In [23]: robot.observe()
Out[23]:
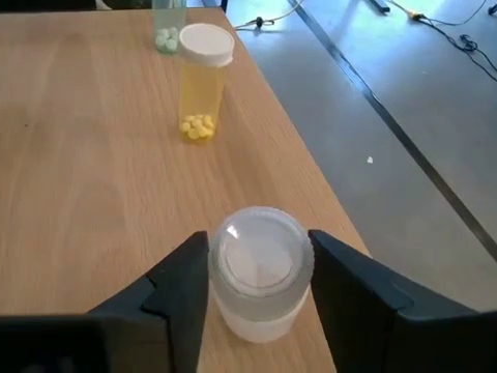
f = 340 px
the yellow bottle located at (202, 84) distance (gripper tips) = 96 millimetres
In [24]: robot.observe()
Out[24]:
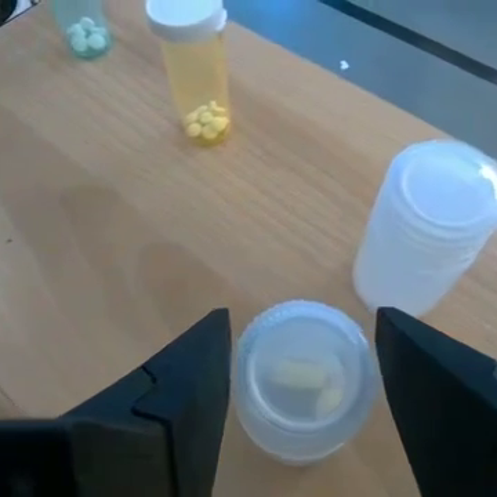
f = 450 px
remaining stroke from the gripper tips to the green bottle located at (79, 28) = 152 millimetres
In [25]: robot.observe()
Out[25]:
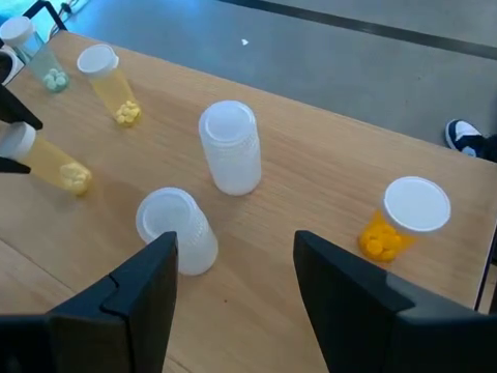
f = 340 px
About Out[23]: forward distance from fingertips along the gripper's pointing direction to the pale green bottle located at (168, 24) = 167 millimetres
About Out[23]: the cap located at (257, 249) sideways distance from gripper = 3 millimetres to the left
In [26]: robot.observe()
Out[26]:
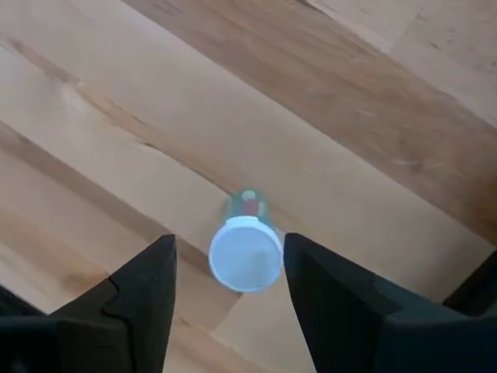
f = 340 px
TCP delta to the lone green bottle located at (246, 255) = 5 millimetres to the right, 8 millimetres down, 8 millimetres forward
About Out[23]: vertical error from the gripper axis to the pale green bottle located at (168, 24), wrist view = 81 millimetres up
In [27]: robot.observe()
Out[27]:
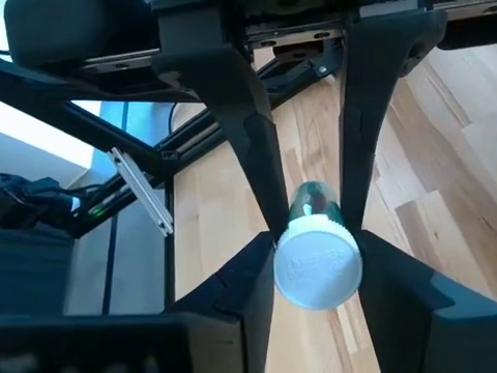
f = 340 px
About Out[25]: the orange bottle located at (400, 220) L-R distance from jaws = 72 millimetres to the right
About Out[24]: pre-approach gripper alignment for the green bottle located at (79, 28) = 106 millimetres to the left, 81 millimetres up
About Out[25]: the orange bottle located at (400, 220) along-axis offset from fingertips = 35 millimetres
